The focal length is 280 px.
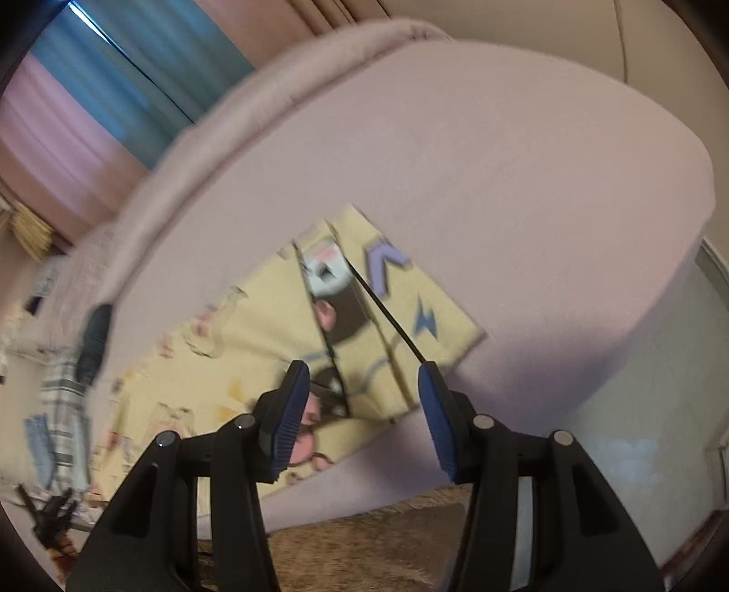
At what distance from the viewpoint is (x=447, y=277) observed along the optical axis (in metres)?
0.145

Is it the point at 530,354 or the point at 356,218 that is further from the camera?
the point at 356,218

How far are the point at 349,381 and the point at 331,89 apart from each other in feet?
1.843

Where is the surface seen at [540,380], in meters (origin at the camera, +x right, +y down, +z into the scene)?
(0.075, 0.036, 0.101)

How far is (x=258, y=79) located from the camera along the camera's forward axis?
30.24 inches

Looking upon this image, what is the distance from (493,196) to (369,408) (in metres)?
0.142

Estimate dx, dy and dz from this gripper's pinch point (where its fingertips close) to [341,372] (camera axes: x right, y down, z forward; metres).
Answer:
(-0.015, 0.004, 0.020)

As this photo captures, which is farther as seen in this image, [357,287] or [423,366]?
[357,287]

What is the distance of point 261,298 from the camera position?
0.695ft

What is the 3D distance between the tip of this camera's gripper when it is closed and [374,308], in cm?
4.2

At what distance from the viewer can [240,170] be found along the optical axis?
0.442 meters

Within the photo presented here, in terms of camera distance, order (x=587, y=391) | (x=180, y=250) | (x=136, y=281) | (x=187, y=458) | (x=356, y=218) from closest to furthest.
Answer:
1. (x=187, y=458)
2. (x=587, y=391)
3. (x=356, y=218)
4. (x=180, y=250)
5. (x=136, y=281)

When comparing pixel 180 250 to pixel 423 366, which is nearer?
pixel 423 366

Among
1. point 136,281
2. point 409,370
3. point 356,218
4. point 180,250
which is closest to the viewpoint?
point 409,370

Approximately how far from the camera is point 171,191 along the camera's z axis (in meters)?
0.524

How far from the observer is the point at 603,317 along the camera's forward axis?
9.6cm

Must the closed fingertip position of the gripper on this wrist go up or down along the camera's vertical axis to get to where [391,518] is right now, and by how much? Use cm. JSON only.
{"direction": "down", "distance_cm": 7.3}

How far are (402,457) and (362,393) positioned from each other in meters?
0.039

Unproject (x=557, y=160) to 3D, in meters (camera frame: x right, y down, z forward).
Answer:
(0.129, -0.093, 0.139)

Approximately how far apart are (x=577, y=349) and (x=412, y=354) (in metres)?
0.081

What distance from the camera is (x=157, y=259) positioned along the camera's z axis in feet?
1.661

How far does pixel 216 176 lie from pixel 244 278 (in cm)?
45.1

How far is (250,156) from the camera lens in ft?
1.505

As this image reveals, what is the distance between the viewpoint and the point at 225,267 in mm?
274

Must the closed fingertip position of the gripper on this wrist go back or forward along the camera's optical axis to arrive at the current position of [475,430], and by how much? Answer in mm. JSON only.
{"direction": "back", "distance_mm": 58}

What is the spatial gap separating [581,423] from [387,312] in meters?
0.114

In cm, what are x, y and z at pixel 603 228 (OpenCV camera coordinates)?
(12.9, -3.8, 10.8)
